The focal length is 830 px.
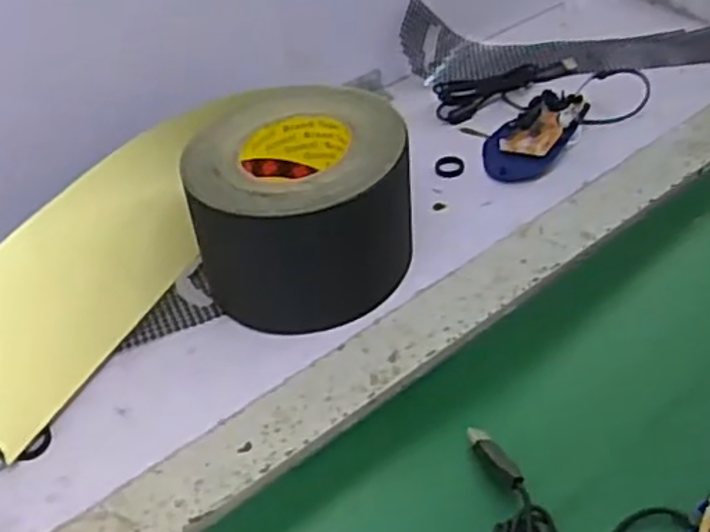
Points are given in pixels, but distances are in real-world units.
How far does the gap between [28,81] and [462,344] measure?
0.37 m

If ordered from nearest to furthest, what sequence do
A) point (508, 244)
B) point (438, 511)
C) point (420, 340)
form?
point (438, 511)
point (420, 340)
point (508, 244)

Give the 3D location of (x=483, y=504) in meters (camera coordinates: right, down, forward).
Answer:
(0.068, 0.126, 0.440)

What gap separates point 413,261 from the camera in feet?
2.02

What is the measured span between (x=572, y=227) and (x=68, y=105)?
399 mm

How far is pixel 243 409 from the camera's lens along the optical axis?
0.52 metres

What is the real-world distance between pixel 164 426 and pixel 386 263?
0.18m

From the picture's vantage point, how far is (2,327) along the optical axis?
1.731 feet

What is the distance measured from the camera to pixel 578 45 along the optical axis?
0.83m

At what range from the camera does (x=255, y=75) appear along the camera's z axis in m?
0.73

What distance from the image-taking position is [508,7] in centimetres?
86.3

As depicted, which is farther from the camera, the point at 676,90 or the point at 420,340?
the point at 676,90

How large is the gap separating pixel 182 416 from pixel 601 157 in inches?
15.96

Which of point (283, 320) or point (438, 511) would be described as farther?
point (283, 320)

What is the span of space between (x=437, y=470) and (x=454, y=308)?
0.13 meters

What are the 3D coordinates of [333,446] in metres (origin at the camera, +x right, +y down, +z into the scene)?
(-0.012, 0.106, 0.494)

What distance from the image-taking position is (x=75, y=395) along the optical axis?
1.756ft

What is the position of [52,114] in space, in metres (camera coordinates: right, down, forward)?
(-0.231, -0.116, 0.635)

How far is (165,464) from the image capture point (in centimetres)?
49.6

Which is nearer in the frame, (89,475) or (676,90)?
(89,475)

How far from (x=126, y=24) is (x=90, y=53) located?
0.04 meters

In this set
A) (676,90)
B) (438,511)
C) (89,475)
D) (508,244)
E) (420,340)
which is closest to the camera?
(438,511)

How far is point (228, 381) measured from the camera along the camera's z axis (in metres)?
0.54
